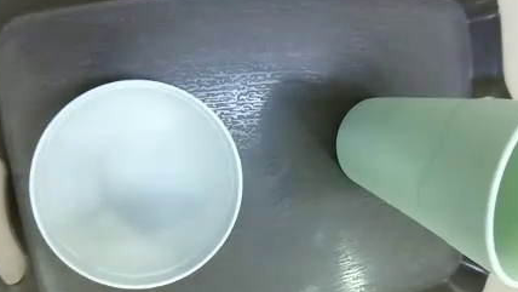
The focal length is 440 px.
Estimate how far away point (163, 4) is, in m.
0.255
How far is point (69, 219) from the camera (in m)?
0.265
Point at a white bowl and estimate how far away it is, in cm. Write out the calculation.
Location: (133, 182)
Endpoints: (61, 110), (209, 258)
Span in the image = sqrt((209 - 61)^2 + (258 - 110)^2) = 209 px
True span: about 11.8 cm
Depth = focal length * true span / span in the image = 440 * 11.8 / 209 = 24.8 cm
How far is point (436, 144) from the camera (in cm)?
19.7
